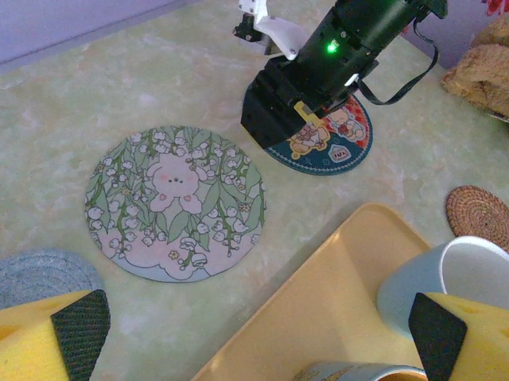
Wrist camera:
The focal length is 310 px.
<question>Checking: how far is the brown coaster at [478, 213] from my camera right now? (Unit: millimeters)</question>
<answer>The camera is 401 millimeters from the brown coaster at [478, 213].</answer>
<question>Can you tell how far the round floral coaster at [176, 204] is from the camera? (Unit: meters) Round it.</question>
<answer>The round floral coaster at [176, 204] sits about 0.32 meters away.</answer>
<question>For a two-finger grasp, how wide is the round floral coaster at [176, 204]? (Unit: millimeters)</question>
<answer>I'd put it at 179 millimeters.</answer>
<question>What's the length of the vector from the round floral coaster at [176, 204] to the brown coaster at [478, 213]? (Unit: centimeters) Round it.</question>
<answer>Roughly 38 centimeters in a straight line.</answer>
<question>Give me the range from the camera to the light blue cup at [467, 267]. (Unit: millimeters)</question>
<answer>Estimated at 273 millimeters.</answer>
